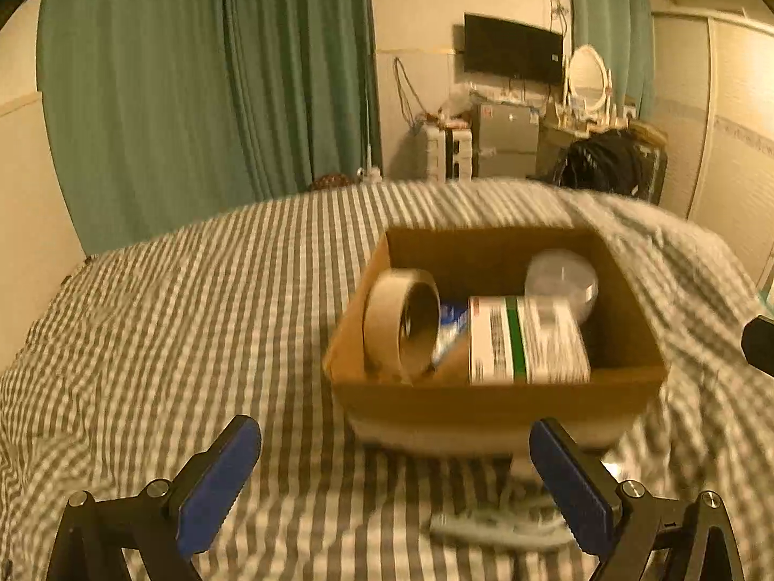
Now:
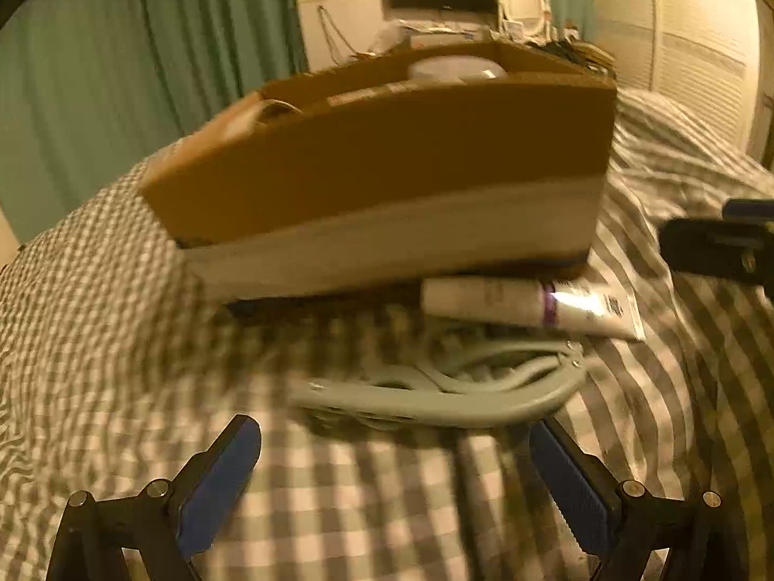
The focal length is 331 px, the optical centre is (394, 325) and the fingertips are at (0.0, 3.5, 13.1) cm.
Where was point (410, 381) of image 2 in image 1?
[496, 518]
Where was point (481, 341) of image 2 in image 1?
[538, 493]
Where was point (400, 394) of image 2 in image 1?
[496, 532]
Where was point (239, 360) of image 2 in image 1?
[375, 486]
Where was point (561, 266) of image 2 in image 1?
[601, 450]
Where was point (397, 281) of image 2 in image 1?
[495, 457]
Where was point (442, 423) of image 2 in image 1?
[512, 546]
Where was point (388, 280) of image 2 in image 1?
[490, 455]
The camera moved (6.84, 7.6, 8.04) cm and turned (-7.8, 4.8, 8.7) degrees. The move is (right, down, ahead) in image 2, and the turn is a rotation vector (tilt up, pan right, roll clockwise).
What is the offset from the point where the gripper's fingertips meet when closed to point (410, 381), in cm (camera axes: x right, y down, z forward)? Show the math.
Match in image 1: (496, 518)
Lens distortion: too large to triangulate
Depth by eye ≈ 13.2 cm
Right of the camera = (x - centre x) * depth / focal length = (410 - 394) * 13.2 / 331 = 0.6 cm
Down from the camera = (y - centre y) * depth / focal length = (381 - 325) * 13.2 / 331 = 2.2 cm
From the fingertips = (right, down, depth) - fingertips = (0.6, 2.2, 13.2) - (0.0, 3.5, 13.1) = (0.6, -1.3, 0.1) cm
Between the fingers? maybe
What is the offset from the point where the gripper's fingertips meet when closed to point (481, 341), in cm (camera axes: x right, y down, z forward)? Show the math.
Match in image 1: (538, 493)
Lens distortion: too large to triangulate
Depth by eye ≈ 13.9 cm
Right of the camera = (x - centre x) * depth / focal length = (481 - 394) * 13.9 / 331 = 3.7 cm
Down from the camera = (y - centre y) * depth / focal length = (341 - 325) * 13.9 / 331 = 0.7 cm
From the fingertips = (right, down, depth) - fingertips = (3.7, 0.7, 13.9) - (0.0, 3.5, 13.1) = (3.7, -2.8, 0.8) cm
Between the fingers? no
